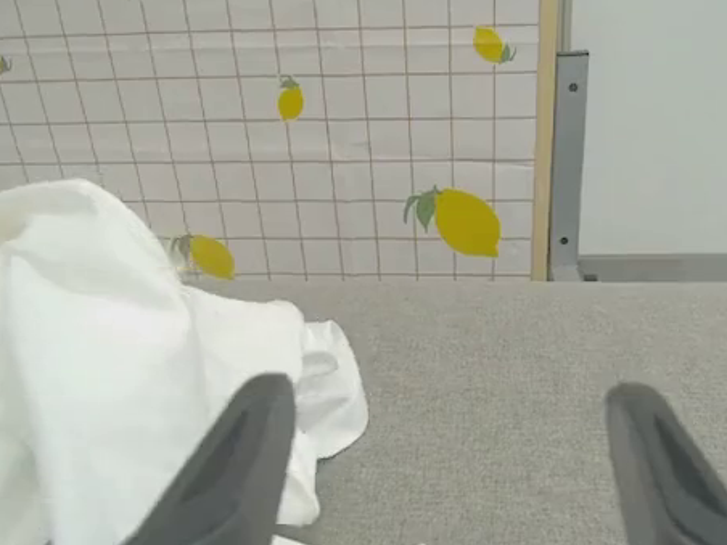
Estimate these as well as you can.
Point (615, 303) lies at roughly 0.43 m from the camera.
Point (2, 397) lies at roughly 0.23 m from the camera.
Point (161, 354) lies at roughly 0.23 m from the camera.
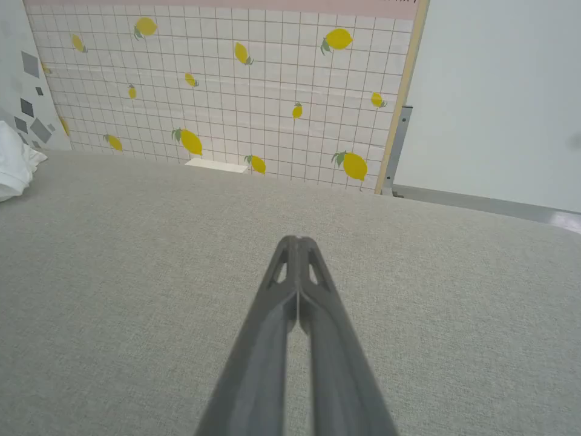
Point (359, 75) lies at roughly 0.83 m from the camera.
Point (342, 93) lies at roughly 0.86 m from the camera.
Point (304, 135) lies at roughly 0.95 m from the camera.
